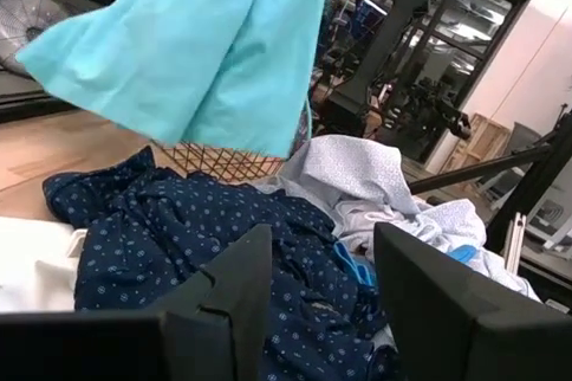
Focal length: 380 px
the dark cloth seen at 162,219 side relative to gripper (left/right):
left
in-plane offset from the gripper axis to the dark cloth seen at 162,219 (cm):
left by 11.0 / down by 7.7
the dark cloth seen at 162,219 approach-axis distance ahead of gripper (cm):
16.8
